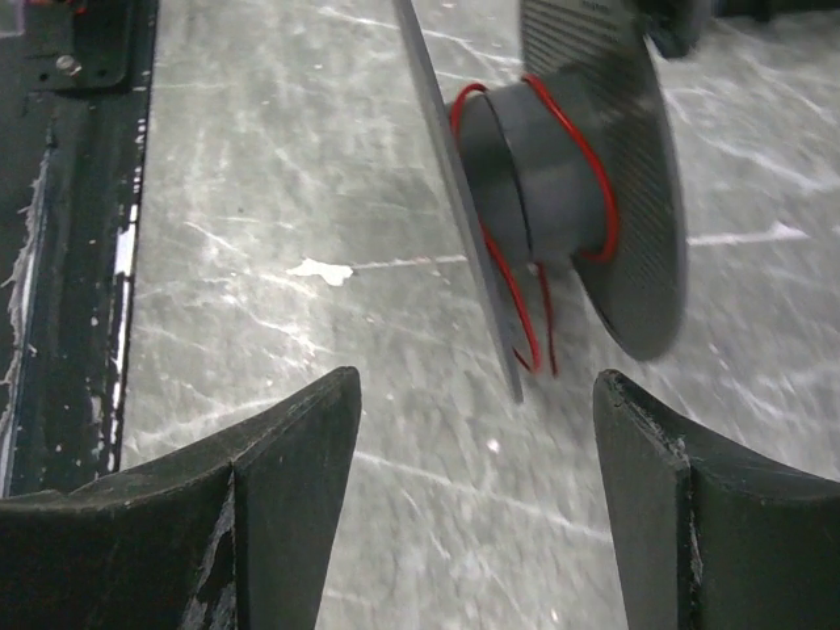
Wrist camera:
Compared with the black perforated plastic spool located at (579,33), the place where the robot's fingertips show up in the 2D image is lower.
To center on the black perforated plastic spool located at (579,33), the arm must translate right.
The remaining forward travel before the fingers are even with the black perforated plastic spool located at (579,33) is 13 cm.
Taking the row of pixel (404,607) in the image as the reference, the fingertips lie above it.
